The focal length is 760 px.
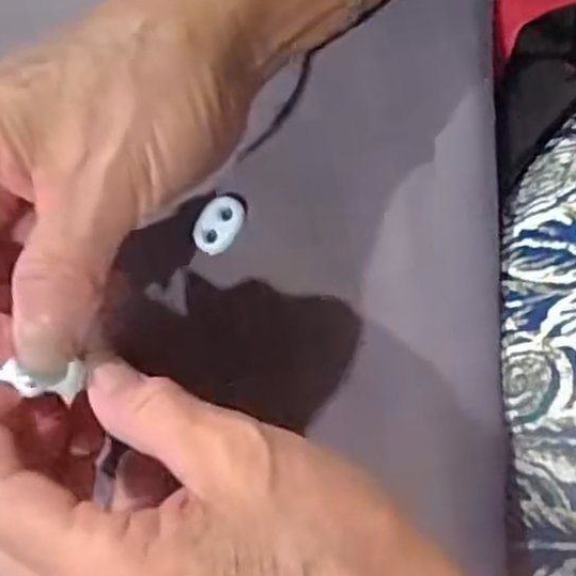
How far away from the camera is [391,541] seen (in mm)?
193

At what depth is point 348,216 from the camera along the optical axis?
304 millimetres

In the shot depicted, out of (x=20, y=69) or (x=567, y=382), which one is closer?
(x=20, y=69)

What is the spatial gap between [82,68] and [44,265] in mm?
54

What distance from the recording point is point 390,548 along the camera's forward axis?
0.19m

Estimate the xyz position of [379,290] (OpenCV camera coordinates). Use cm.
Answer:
(3.7, 0.1, 29.4)

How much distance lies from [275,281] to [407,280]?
0.169 ft

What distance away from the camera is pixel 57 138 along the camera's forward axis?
8.48 inches

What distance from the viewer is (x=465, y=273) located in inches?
11.89

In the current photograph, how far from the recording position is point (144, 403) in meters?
0.22

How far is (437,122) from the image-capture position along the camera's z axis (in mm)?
307

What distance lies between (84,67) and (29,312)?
0.07m

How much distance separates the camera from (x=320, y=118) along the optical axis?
12.14 inches

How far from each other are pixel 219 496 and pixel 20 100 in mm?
117

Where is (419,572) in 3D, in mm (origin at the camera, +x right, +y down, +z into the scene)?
(35, 74, 192)

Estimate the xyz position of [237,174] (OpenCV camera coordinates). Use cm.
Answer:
(-1.8, -4.3, 30.6)

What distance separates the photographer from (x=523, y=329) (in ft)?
0.94

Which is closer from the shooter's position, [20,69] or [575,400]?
[20,69]

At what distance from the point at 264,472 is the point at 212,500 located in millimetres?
15

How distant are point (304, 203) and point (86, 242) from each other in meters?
0.11
